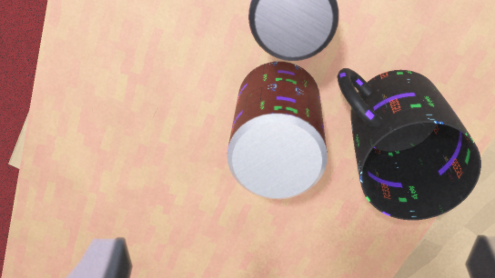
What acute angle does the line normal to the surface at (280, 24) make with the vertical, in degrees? 0°
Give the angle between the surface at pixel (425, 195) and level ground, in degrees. 89°
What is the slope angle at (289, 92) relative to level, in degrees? 90°
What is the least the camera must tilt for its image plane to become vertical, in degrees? 60°
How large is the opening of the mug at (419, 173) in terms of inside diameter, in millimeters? 86 mm
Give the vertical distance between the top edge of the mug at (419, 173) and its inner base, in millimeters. 99 mm
